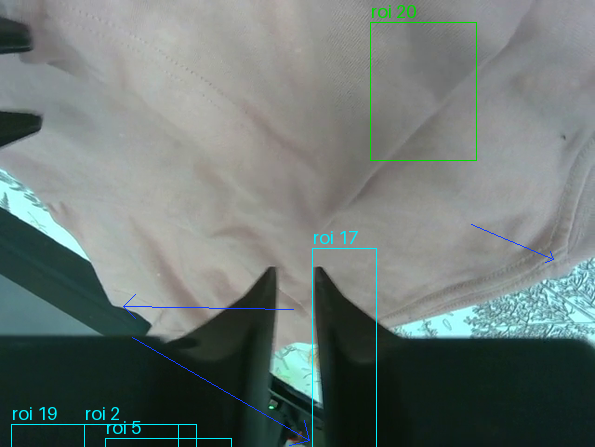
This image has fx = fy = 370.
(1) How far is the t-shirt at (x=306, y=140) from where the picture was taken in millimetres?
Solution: 162
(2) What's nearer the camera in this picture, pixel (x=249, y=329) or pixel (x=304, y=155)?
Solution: pixel (x=249, y=329)
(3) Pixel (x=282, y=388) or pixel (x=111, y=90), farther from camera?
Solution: pixel (x=282, y=388)
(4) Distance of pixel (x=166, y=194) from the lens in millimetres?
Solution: 214
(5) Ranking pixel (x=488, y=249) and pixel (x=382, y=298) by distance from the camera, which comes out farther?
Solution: pixel (x=382, y=298)
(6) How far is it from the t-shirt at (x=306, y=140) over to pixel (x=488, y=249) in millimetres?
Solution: 97
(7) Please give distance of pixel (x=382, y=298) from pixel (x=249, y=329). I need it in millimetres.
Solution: 139
